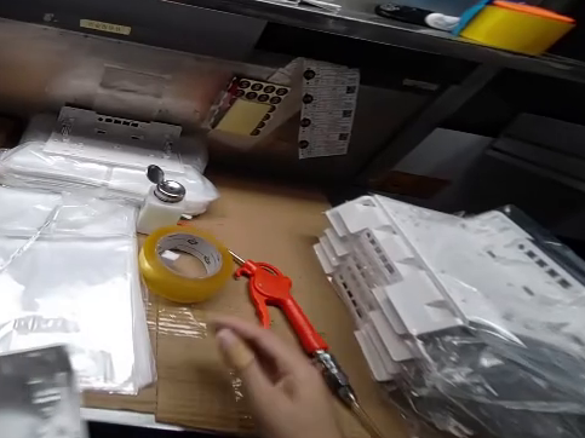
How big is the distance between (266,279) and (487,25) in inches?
19.15

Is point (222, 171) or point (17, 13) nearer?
point (17, 13)

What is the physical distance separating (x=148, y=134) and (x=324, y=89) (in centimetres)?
30.6

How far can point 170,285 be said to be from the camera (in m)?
0.47

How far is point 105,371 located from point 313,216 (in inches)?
18.75

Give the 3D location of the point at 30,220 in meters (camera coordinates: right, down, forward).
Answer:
(-0.319, 0.018, 0.425)

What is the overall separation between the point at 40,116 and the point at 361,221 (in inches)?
21.33

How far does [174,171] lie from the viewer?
1.888 feet

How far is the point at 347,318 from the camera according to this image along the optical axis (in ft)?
1.93

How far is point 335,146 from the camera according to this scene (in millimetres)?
718

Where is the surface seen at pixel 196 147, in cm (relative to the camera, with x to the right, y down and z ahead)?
(-16.3, -17.0, 69.9)

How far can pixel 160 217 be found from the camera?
0.50 meters

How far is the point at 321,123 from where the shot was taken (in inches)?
26.61

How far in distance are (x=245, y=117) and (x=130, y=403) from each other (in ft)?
1.80

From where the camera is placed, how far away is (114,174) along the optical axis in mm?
517

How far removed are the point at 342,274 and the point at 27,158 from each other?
496 millimetres

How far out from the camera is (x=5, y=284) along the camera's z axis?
1.196ft

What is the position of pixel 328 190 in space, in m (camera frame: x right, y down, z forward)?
(0.071, -0.078, 0.871)

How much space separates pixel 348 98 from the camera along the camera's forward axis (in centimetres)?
66.4
